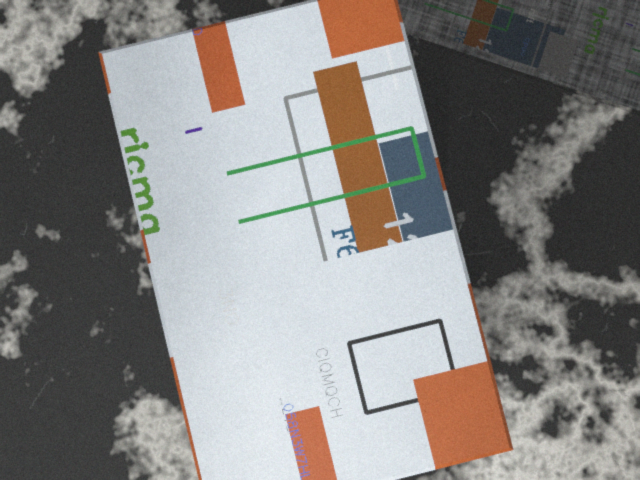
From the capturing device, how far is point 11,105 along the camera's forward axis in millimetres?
365

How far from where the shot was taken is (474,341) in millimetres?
209

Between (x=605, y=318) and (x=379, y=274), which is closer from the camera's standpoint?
(x=379, y=274)

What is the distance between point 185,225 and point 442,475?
0.178 m

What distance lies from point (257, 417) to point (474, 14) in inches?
42.96

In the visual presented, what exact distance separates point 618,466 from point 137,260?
0.584 feet

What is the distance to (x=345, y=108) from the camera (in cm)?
21.3

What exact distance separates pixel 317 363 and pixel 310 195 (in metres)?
0.034

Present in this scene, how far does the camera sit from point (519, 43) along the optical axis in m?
1.236

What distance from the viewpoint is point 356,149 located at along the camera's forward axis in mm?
213

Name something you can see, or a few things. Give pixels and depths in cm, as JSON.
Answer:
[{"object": "box", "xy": [304, 247], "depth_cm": 21.1}]

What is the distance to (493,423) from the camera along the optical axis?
20.8 cm

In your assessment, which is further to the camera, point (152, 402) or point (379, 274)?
point (152, 402)

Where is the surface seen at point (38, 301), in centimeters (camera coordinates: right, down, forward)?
(-9.7, 2.1, 35.9)

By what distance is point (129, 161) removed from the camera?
213mm

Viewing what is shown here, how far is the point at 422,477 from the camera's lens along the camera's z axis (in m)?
0.354

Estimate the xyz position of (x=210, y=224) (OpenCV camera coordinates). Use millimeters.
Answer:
(-22, -3, 212)

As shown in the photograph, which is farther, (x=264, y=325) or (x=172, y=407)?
(x=172, y=407)
